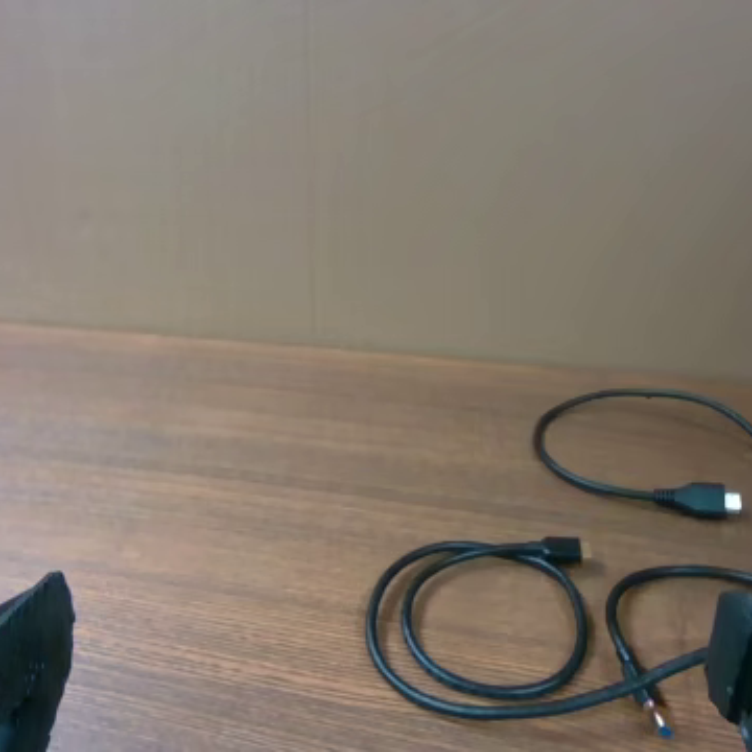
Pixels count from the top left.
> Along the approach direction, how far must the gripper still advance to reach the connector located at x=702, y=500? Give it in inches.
Approx. 10.8 inches.
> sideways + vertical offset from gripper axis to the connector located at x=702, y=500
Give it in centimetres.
Aligning the claw with the connector located at x=702, y=500 in the gripper's own frame takes 18.3 centimetres right and 17.1 centimetres down.
